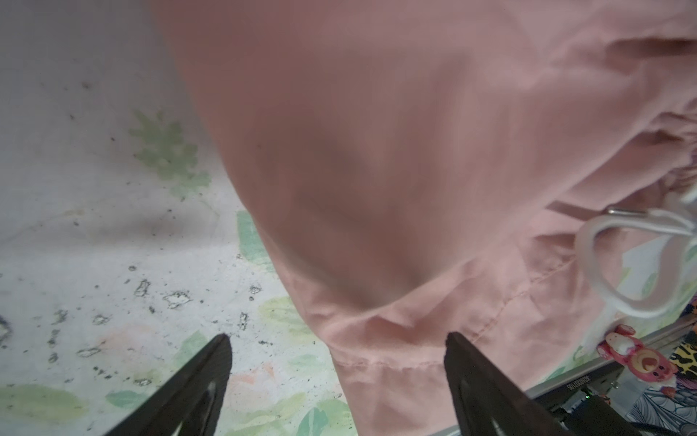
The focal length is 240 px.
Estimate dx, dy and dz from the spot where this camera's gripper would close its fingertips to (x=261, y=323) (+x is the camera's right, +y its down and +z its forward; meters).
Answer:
(-0.046, 0.013, 0.054)

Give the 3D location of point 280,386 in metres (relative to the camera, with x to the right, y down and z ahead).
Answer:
(-0.042, 0.117, 0.173)

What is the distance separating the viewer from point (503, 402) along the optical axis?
6.4 cm

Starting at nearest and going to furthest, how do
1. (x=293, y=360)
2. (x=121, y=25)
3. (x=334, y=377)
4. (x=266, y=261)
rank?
(x=121, y=25) → (x=266, y=261) → (x=293, y=360) → (x=334, y=377)

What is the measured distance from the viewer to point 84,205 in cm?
9.9

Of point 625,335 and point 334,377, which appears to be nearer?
point 334,377

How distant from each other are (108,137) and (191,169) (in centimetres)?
2.9

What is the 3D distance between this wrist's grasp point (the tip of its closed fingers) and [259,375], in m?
0.101

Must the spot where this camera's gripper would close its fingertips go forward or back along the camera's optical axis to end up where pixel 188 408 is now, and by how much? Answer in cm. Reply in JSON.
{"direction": "back", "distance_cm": 2.5}

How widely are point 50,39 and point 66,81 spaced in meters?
0.012

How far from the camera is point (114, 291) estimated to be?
0.377ft

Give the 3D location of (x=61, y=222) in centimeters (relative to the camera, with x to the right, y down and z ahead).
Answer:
(-11.3, 0.5, 9.9)

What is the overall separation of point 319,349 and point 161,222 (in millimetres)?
124

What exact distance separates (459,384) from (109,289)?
0.154m

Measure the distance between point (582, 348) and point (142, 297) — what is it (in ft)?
1.571

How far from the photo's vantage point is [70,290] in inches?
4.29

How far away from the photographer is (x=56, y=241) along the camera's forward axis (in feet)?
0.331

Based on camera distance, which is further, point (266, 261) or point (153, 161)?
point (266, 261)

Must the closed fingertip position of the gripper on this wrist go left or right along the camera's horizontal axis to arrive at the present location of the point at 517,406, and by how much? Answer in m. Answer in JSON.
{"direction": "right", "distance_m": 0.045}

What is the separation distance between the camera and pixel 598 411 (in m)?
0.334

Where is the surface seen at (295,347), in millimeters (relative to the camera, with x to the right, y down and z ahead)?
(-30, 86, 163)

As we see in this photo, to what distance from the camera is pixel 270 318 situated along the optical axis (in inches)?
5.83

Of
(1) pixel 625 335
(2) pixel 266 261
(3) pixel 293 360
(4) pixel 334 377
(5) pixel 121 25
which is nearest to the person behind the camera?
(5) pixel 121 25

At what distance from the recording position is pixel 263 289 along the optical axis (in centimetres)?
13.9

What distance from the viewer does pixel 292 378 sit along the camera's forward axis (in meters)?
0.174

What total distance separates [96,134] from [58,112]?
0.037 feet

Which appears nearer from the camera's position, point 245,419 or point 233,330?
point 233,330
